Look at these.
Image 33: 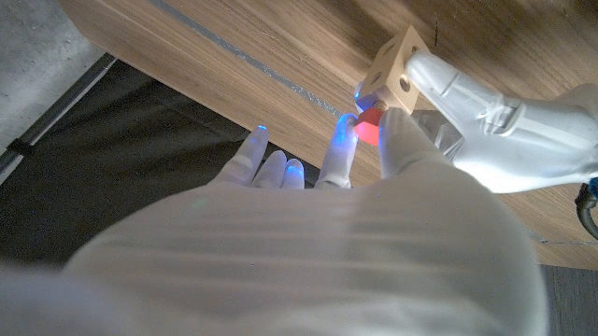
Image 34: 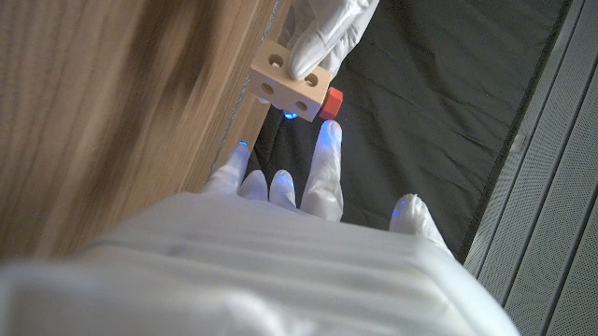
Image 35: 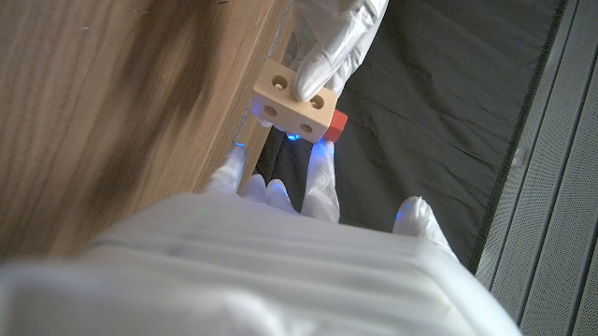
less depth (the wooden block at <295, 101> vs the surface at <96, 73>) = wooden block at <295, 101>
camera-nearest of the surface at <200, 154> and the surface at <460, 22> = surface at <200, 154>
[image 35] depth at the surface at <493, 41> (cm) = 75.8
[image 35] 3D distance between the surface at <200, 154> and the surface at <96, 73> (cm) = 18.0
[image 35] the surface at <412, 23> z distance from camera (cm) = 74.1
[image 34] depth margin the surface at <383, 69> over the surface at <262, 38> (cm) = 28.8
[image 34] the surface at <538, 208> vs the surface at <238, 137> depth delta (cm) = 69.5
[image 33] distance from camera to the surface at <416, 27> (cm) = 23.4
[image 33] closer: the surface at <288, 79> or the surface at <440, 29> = surface at <440, 29>
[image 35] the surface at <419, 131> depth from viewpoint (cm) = 71.6
